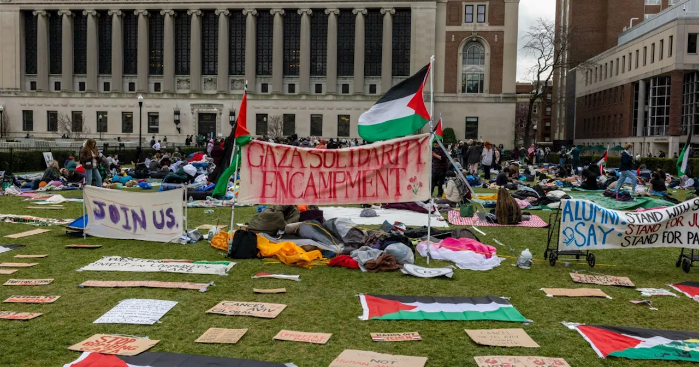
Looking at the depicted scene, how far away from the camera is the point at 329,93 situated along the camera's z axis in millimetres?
71625

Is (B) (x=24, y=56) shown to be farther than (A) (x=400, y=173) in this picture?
Yes

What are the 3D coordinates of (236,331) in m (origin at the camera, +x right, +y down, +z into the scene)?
(-1.38, 1.79, 7.21)

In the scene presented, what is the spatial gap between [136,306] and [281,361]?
111 inches

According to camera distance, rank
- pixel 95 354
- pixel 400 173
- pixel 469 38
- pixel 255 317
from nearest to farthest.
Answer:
pixel 95 354 < pixel 255 317 < pixel 400 173 < pixel 469 38

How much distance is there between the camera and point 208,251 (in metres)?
12.3

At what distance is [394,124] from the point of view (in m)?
11.5

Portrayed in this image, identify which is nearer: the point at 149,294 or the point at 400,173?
the point at 149,294

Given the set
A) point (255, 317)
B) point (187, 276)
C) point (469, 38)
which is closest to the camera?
point (255, 317)

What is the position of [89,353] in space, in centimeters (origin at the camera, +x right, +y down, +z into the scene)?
(-279, 183, 639)

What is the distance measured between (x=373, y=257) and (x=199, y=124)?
65.5 meters

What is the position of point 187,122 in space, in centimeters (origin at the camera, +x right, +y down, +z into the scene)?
(-1998, -758, 7331)

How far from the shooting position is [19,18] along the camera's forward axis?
7394 cm

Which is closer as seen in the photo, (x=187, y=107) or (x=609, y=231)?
(x=609, y=231)

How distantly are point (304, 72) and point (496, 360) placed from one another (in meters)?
67.5

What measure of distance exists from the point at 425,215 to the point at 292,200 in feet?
22.4

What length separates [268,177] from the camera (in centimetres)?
1185

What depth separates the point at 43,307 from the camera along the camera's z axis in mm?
8211

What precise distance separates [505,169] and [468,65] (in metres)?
41.1

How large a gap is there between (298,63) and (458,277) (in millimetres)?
65265

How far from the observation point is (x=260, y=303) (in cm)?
841

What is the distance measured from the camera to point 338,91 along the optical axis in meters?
72.9

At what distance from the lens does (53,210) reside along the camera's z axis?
1852cm
